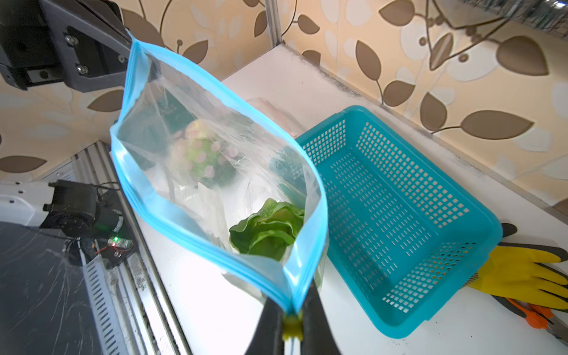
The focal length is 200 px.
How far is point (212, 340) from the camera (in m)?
0.378
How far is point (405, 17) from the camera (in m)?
0.445
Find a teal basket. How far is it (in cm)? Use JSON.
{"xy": [415, 235], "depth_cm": 42.0}
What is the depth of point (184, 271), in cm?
44.2
